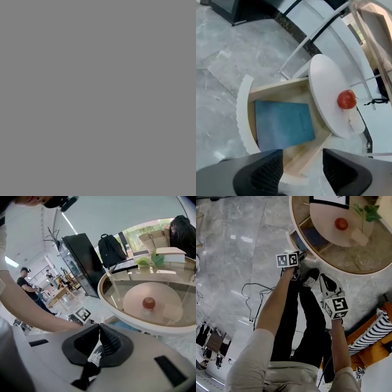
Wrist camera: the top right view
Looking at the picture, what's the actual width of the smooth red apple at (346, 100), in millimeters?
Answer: That'd be about 75 millimeters.
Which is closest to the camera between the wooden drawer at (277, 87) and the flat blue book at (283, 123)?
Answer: The wooden drawer is the nearer one.
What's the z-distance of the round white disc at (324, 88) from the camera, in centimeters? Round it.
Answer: That's 30 centimeters.
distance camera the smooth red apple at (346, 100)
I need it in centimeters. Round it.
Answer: The depth is 31 centimeters.
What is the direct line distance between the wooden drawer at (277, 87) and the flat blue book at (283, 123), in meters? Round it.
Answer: That's roughly 0.13 meters.
